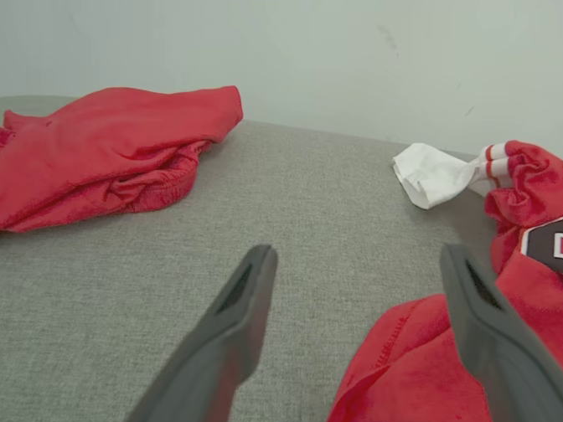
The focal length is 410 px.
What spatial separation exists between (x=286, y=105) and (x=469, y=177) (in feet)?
1.29

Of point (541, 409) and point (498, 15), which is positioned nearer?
point (541, 409)

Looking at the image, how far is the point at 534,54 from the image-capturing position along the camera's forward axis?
0.55m

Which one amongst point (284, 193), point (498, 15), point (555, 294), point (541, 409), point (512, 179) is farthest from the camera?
point (498, 15)

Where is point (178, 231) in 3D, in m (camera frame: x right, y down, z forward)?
(-0.059, 0.012, 0.252)

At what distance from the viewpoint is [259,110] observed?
2.019 feet

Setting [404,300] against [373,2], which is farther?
[373,2]

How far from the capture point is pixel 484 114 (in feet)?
1.99

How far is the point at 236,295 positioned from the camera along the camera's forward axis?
90mm

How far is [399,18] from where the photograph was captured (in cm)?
53.5

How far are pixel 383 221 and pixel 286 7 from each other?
382mm

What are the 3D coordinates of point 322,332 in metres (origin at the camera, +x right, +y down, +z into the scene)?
(0.020, 0.060, 0.205)

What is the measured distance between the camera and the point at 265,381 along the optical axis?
0.19m

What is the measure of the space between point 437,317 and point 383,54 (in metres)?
0.47

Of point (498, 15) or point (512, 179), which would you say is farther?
point (498, 15)

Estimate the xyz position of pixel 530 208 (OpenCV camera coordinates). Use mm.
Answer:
(144, -1, 221)

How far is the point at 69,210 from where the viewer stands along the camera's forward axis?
0.23 meters

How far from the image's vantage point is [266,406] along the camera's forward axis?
0.589 feet

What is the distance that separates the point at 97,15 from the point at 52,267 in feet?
1.50

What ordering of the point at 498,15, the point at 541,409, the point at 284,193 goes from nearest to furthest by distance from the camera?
the point at 541,409 < the point at 284,193 < the point at 498,15

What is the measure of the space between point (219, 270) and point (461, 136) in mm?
534

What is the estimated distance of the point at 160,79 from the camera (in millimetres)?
601

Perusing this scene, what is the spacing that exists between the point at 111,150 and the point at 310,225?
0.12 meters
